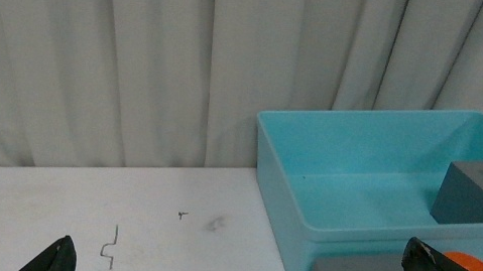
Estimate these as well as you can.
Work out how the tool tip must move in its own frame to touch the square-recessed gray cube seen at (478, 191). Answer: 29.7 centimeters to the right, 17.8 centimeters down and 27.4 centimeters forward
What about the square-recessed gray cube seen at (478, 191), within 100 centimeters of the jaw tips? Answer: yes
